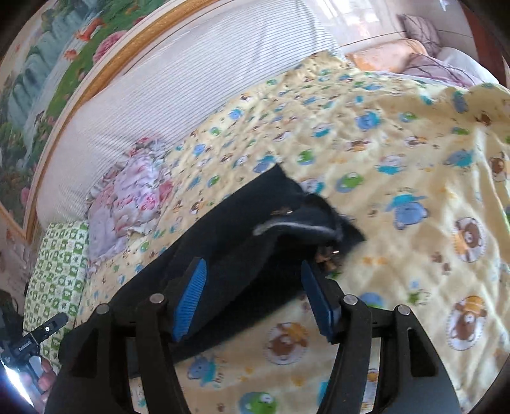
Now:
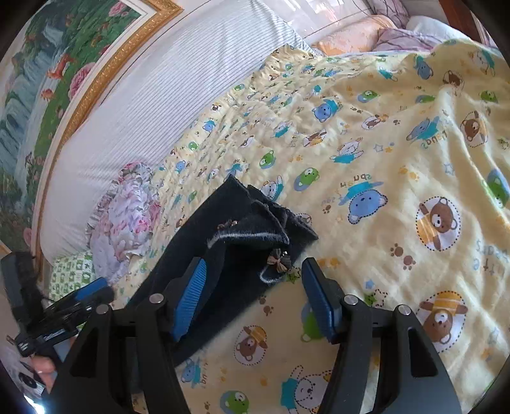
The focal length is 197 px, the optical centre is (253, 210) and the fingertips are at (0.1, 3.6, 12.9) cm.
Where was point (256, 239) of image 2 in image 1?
[311, 232]
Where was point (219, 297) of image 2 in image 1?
[252, 289]
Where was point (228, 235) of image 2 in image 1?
[284, 224]
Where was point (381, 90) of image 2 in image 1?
[420, 114]
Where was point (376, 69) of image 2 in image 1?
[419, 94]
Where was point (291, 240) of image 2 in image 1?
[343, 238]
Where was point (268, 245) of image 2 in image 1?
[320, 240]
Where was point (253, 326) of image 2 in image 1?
[289, 324]
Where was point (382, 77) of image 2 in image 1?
[423, 103]
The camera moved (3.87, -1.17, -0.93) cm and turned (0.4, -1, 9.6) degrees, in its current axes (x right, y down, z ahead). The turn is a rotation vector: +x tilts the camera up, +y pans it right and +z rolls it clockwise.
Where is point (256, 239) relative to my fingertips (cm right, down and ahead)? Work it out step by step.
Match in image 1: (311, 232)
Lens distortion: small
Without the rotation = (311, 232) rotated by (-0.4, 1, -9.6) degrees = (318, 223)
Disparity in x = 318 - 256 = 62 px
Pixels from centre = 318 - 253 = 65 px
Depth = (focal length * move right - pixels from centre * move ahead) / disparity = (197 * 3.87 - 65 * (-0.93)) / 62 = (762.39 - (-60.45)) / 62 = 822.84 / 62 = 13.3 cm
Right of the camera = (x - centre x) * depth / focal length = (256 - 253) * 13.3 / 197 = 0.2 cm
Down from the camera = (y - centre y) * depth / focal length = (239 - 210) * 13.3 / 197 = 2.0 cm
From the fingertips = (right, down, depth) - fingertips = (0.2, 2.0, 13.3) - (0.1, 3.6, 12.9) = (0.1, -1.6, 0.4) cm
Between the fingers? maybe
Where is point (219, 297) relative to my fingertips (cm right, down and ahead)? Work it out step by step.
Match in image 1: (252, 289)
Lens distortion: small
Without the rotation = (252, 289) rotated by (-0.4, 1, -9.6) degrees = (269, 289)
Disparity in x = 269 - 219 = 50 px
Pixels from centre = 269 - 253 = 16 px
Depth = (focal length * move right - pixels from centre * move ahead) / disparity = (197 * 3.87 - 16 * (-0.93)) / 50 = (762.39 - (-14.88)) / 50 = 777.27 / 50 = 15.5 cm
Right of the camera ≈ -2.9 cm
Down from the camera ≈ 7.5 cm
From the fingertips = (right, down, depth) - fingertips = (-2.9, 7.5, 15.5) - (0.1, 3.6, 12.9) = (-3.0, 3.9, 2.6) cm
Between the fingers? no
